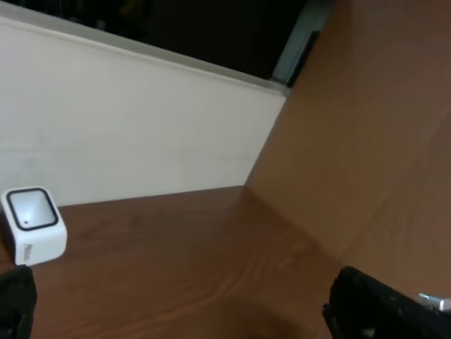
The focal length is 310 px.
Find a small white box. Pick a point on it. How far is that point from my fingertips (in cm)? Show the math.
Where the fingertips would meet: at (178, 283), depth ≈ 9.5 cm
Small white box: at (33, 229), depth ≈ 51.1 cm
Ahead = object depth − fingertip depth = 51.1 − 9.5 = 41.6 cm
Right of the fingertips ≈ -24.4 cm
Down from the fingertips ≈ 5.8 cm
Distance = √(ahead² + right² + down²) = √(41.6² + (-24.4)² + 5.8²) = 48.6 cm
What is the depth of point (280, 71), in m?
1.02
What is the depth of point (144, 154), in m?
0.76
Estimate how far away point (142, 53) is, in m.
0.61
